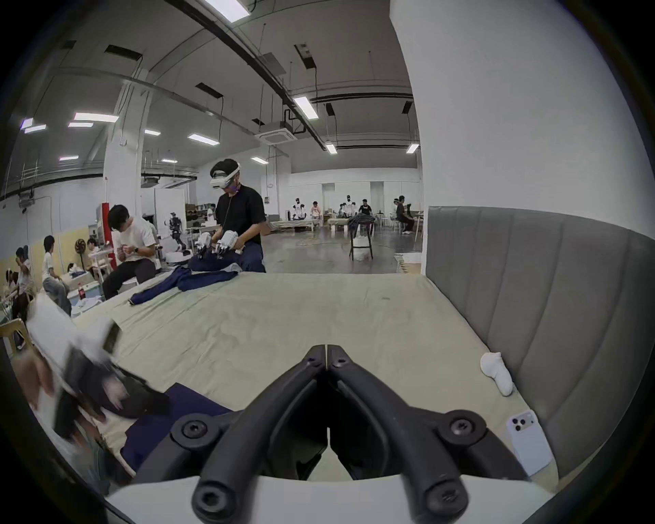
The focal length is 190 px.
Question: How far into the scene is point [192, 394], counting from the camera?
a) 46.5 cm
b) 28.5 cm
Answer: b

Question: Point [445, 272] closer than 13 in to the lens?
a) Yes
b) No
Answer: b

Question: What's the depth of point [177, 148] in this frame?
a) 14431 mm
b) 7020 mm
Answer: b

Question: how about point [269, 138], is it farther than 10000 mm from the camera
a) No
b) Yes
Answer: a

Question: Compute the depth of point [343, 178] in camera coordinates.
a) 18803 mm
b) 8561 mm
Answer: b

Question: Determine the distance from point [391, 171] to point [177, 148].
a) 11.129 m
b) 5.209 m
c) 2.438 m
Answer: a

